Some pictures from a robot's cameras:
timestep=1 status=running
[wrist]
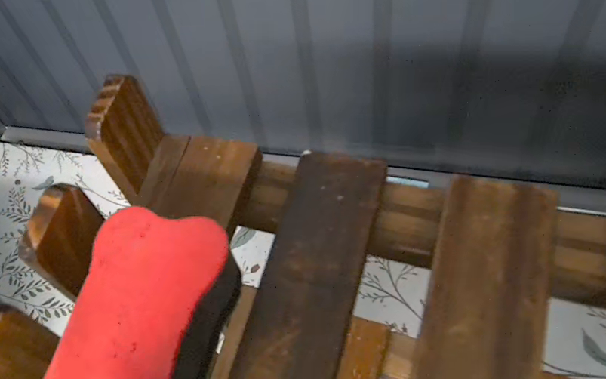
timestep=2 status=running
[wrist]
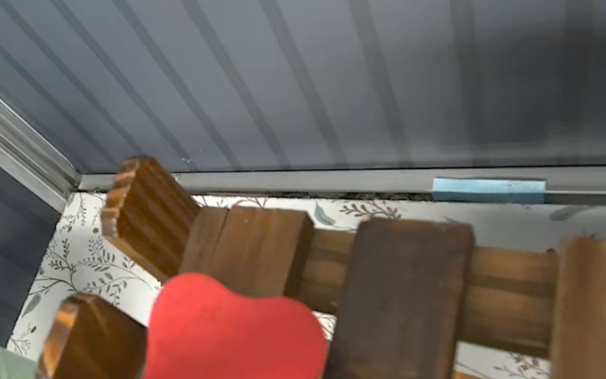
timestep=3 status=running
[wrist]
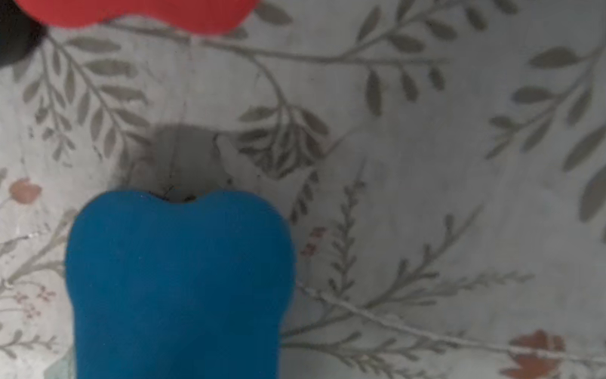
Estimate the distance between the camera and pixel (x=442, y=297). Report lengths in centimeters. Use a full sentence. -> The photo places pixel (x=442, y=297) at a depth of 11.4cm.
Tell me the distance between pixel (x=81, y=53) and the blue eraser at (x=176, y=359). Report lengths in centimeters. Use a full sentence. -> The direct distance between pixel (x=81, y=53) and the blue eraser at (x=176, y=359) works out to 5.4cm.
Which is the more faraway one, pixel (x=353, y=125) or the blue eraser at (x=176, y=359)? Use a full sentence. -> From the camera's viewpoint, the farther of pixel (x=353, y=125) and the blue eraser at (x=176, y=359) is pixel (x=353, y=125).
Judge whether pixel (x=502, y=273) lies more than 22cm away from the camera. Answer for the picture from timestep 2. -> No.
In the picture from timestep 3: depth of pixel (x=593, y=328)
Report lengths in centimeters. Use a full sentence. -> Pixel (x=593, y=328) appears at a camera distance of 11.9cm.
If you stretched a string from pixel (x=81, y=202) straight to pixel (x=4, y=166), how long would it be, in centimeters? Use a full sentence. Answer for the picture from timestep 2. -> The distance from pixel (x=81, y=202) to pixel (x=4, y=166) is 9.9cm.
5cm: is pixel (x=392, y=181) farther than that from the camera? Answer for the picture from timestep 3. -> Yes.
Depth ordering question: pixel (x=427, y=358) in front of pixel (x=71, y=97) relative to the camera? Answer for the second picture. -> Yes.
